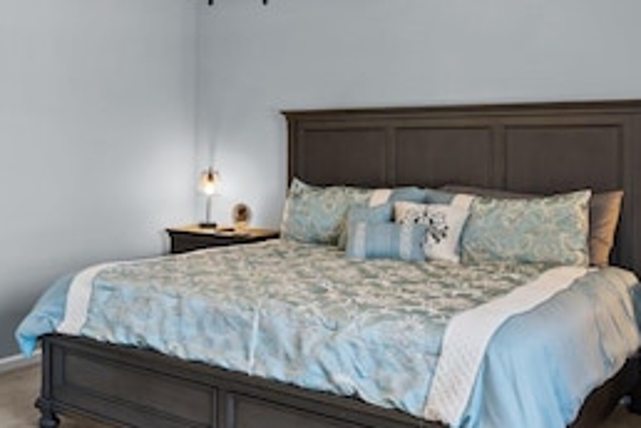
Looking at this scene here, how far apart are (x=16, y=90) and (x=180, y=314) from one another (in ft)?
6.90

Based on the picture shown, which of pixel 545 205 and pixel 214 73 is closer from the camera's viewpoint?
pixel 545 205

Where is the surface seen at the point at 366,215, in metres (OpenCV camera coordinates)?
(0.23, 0.00, 4.63)

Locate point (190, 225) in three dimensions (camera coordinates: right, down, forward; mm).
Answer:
(-1015, 86, 5998)

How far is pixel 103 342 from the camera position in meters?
3.39

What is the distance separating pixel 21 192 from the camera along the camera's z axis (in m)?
4.55

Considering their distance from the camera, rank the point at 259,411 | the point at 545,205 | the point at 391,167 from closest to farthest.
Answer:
the point at 259,411, the point at 545,205, the point at 391,167

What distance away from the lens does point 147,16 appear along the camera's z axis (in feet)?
18.0

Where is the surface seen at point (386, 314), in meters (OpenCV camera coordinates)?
(0.21, 0.35, 2.93)

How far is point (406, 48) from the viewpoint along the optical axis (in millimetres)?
5235

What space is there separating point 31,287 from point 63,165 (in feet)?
2.66

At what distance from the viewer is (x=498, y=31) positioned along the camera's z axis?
4.95 meters

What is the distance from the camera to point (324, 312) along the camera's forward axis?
298 cm

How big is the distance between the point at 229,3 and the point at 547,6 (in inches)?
88.8

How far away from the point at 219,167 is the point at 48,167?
158cm

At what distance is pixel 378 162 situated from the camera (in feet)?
17.4

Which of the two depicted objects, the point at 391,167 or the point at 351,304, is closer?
the point at 351,304

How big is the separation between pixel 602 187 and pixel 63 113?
10.4 ft

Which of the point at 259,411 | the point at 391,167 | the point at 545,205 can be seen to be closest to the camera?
the point at 259,411

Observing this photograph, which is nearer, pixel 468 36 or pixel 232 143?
pixel 468 36

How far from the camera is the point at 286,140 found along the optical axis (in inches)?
223

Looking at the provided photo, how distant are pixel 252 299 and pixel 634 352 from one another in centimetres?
198

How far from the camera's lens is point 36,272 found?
15.4 feet
